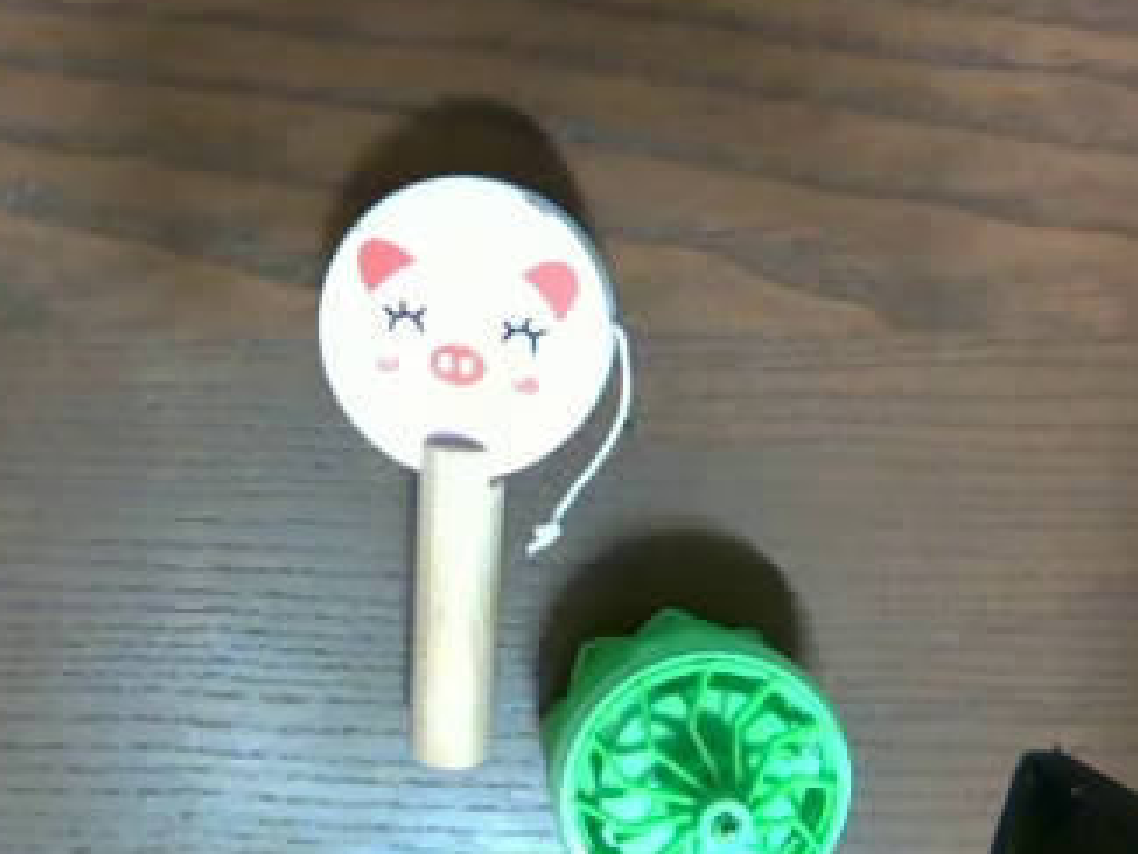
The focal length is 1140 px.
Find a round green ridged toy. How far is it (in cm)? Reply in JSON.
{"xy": [695, 743], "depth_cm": 19.0}
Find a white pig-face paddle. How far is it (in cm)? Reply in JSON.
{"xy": [470, 337], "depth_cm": 18.8}
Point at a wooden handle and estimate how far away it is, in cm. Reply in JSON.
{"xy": [463, 495], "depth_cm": 19.1}
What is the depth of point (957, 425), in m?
0.211
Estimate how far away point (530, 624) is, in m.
0.214
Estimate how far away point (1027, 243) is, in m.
0.206
